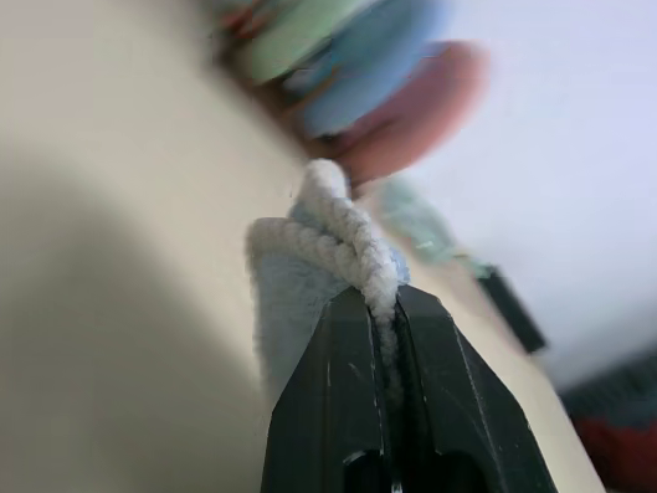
Find the real distance, not the image one, between the spot at (350, 214) and the piped edging at (350, 239).
About 6 millimetres.

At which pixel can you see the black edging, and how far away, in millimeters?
No black edging in this image.

